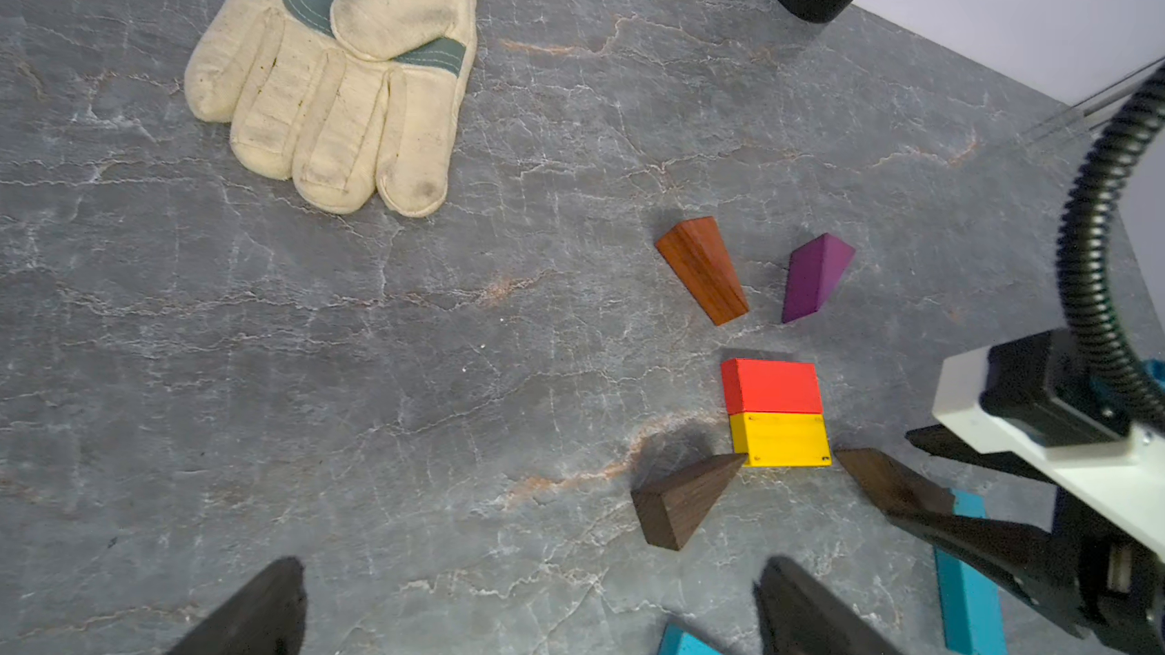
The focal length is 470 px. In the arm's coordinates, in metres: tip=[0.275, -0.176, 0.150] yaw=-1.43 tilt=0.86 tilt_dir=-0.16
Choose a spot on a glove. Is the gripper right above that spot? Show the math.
Glove: pixel (339, 112)
Where the gripper would land: (428, 536)
Offset right in the image ≈ -0.062 m
Offset up in the image ≈ 0.198 m
Image right, in the arm's axes = (cos(yaw), sin(yaw)) = (cos(-1.43), sin(-1.43)) = (0.140, -0.990)
Image up, in the arm's axes = (-sin(yaw), cos(yaw)) = (0.990, 0.140)
Move = offset right · image right + offset up · image up = -0.062 · (0.140, -0.990) + 0.198 · (0.990, 0.140) = (0.187, 0.089) m
New position = tip + move = (0.275, -0.176) + (0.187, 0.089) = (0.462, -0.087) m
Distance to move = √(0.187² + 0.089²) = 0.207 m
Lined up (within 0.02 m)? 0.207 ≥ 0.02, so no
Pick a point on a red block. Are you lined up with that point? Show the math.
Red block: pixel (761, 385)
Where the gripper would land: (428, 536)
Offset right in the image ≈ 0.191 m
Offset up in the image ≈ 0.074 m
Image right, in the arm's axes = (cos(yaw), sin(yaw)) = (cos(-1.43), sin(-1.43)) = (0.140, -0.990)
Image up, in the arm's axes = (-sin(yaw), cos(yaw)) = (0.990, 0.140)
Move = offset right · image right + offset up · image up = 0.191 · (0.140, -0.990) + 0.074 · (0.990, 0.140) = (0.100, -0.179) m
New position = tip + move = (0.275, -0.176) + (0.100, -0.179) = (0.375, -0.355) m
Distance to move = √(0.100² + (-0.179)²) = 0.205 m
Lined up (within 0.02 m)? 0.205 ≥ 0.02, so no
